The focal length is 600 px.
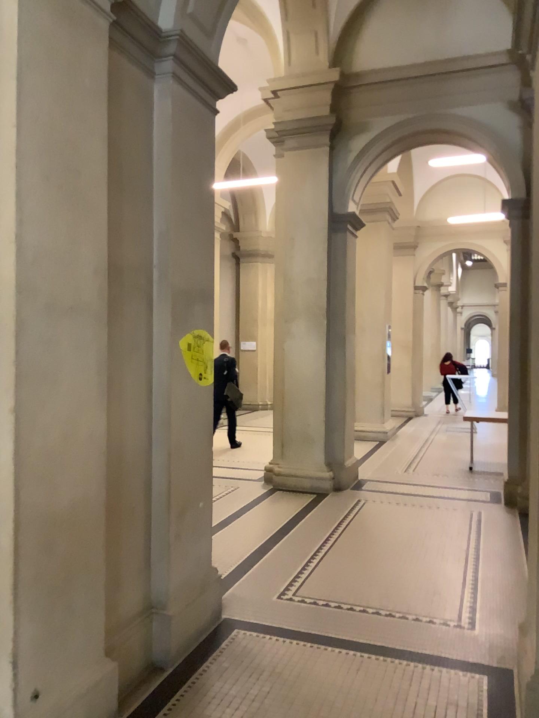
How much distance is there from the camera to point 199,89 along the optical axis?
331cm

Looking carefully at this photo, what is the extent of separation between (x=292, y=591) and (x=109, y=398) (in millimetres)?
2068

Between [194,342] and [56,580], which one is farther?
[194,342]

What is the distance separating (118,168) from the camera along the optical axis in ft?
9.04

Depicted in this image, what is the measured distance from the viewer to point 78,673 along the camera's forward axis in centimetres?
236

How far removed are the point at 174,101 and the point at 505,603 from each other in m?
3.59

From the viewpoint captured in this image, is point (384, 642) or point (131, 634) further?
point (384, 642)

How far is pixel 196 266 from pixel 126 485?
126 centimetres

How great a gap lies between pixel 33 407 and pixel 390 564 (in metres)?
3.20

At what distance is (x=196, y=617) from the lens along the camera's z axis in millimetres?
3330

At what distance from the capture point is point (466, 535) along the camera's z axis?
16.3 feet

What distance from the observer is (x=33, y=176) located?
6.96 ft

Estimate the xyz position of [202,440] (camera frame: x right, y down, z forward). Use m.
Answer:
(-0.39, 0.52, 3.46)

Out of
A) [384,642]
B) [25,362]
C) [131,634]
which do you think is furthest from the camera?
[384,642]

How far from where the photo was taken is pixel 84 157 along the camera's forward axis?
7.89 ft

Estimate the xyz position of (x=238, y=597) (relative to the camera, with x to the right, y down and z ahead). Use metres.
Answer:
(-0.19, 1.60, 3.86)

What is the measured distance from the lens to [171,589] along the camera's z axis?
10.3 ft

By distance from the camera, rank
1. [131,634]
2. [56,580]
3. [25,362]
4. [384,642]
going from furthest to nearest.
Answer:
1. [384,642]
2. [131,634]
3. [56,580]
4. [25,362]

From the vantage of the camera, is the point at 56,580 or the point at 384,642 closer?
the point at 56,580

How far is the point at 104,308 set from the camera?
2.62 meters

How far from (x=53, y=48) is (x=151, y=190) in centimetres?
94

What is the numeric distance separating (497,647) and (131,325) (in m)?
2.62

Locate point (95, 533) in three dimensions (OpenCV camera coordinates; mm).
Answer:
(-731, 770, 2518)
